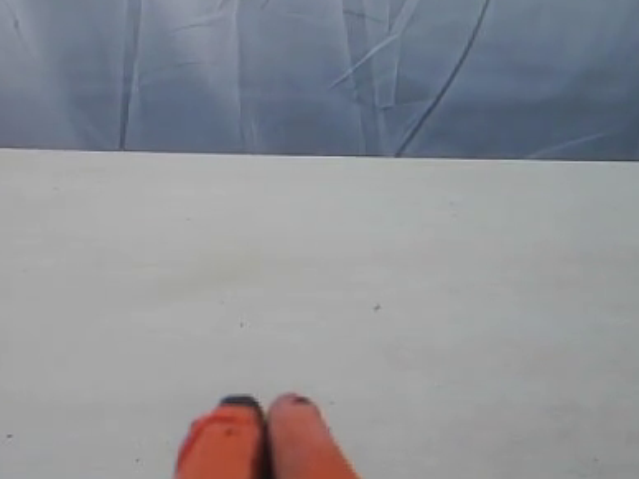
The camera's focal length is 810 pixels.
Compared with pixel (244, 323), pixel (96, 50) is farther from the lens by 30 cm.
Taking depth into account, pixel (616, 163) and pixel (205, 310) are 41 cm apart.
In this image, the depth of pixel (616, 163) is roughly 72 cm.
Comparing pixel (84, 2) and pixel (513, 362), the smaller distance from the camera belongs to pixel (513, 362).
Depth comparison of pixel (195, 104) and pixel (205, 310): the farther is pixel (195, 104).
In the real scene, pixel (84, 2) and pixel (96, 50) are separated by 5 cm, point to point.
